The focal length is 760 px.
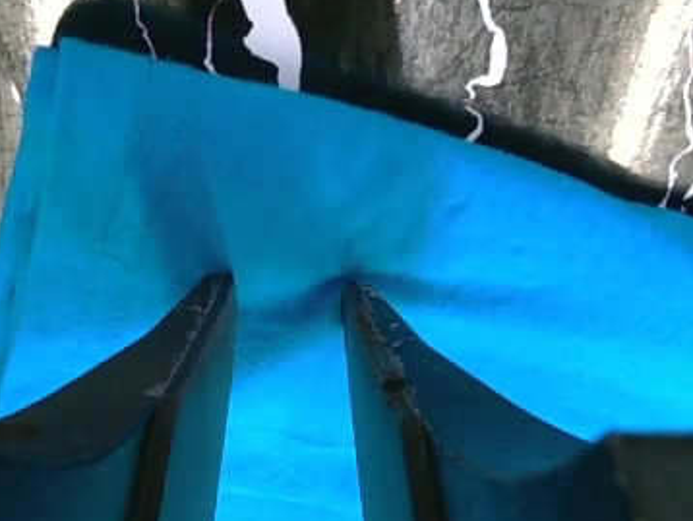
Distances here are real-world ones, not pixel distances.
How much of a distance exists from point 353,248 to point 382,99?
0.099 feet

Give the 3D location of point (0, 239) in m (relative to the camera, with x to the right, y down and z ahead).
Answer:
(-0.064, -0.004, 0.136)

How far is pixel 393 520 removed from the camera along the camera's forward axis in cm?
7.6

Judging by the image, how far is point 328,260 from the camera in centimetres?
14.7

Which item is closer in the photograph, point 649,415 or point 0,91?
point 0,91

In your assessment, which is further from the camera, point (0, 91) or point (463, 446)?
point (0, 91)

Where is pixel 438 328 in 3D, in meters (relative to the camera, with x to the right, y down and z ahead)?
(0.019, 0.014, 0.159)

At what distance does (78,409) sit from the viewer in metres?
0.080

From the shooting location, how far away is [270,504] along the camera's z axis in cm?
19.4

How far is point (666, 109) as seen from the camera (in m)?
0.138

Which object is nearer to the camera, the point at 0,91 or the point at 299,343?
the point at 0,91

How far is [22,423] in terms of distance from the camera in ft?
0.244

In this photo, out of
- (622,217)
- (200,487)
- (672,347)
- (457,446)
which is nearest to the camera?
(457,446)

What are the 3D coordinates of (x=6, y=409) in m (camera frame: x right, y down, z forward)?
(-0.072, 0.032, 0.158)

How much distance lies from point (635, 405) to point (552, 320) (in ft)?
0.117

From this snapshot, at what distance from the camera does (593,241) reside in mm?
149

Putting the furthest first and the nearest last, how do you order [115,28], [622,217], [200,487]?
[622,217] → [115,28] → [200,487]

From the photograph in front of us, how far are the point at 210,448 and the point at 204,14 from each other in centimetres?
6.8

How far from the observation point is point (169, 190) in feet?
0.443

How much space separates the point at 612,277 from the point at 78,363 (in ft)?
0.361

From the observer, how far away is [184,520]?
8.5 centimetres

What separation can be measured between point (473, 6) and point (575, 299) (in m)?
0.064
